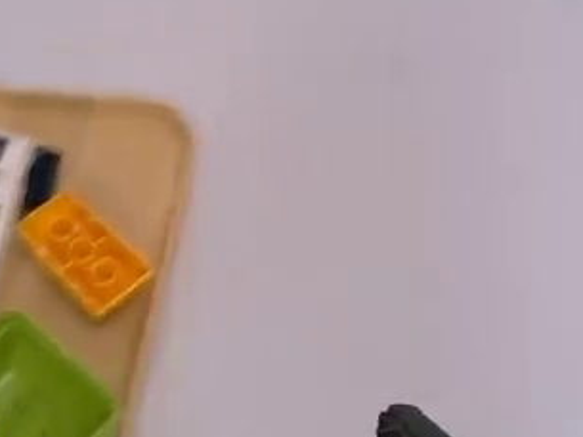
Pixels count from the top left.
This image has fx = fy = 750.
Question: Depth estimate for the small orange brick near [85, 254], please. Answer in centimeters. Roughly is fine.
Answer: Close to 33 centimeters.

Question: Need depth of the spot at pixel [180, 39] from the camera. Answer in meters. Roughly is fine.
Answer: About 0.43 meters from the camera.

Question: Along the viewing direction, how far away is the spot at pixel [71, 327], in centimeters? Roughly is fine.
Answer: 32 centimeters from the camera.

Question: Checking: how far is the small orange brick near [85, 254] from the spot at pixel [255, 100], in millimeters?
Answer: About 133 millimeters, straight-line.

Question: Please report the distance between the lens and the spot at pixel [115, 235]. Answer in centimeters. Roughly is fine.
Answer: About 32 centimeters from the camera.

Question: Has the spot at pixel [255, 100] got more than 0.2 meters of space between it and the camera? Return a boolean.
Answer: True

